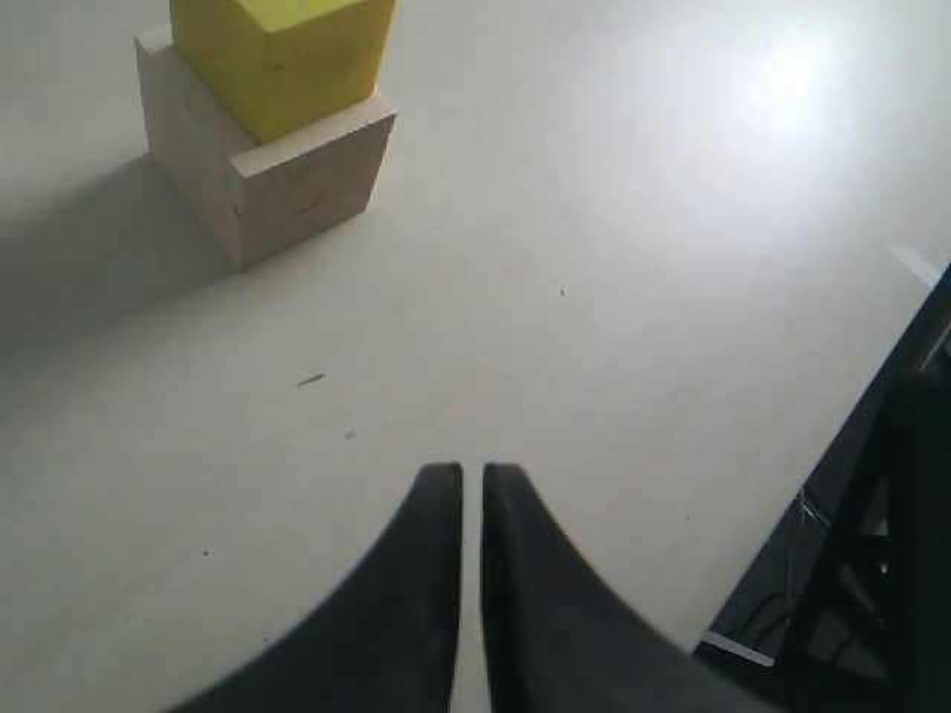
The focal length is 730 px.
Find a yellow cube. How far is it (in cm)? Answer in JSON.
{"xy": [286, 63], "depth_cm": 26.6}
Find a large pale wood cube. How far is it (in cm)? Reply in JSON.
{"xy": [269, 196], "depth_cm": 31.3}
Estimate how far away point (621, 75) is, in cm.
50.5
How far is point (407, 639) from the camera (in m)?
0.069
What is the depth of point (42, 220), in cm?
34.0
